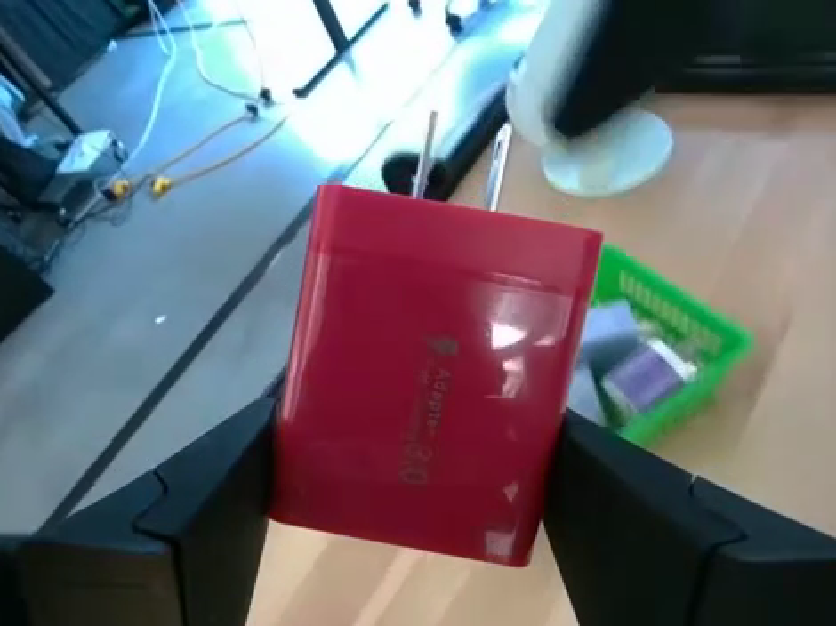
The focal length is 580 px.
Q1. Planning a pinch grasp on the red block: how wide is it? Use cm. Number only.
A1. 4.4

